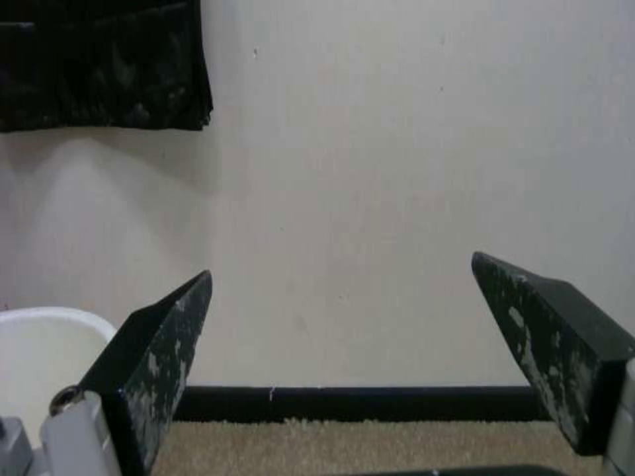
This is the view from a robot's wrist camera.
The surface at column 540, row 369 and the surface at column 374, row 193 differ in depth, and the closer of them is the surface at column 540, row 369.
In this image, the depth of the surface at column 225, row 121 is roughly 424 millimetres.
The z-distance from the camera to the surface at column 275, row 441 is 513 millimetres.
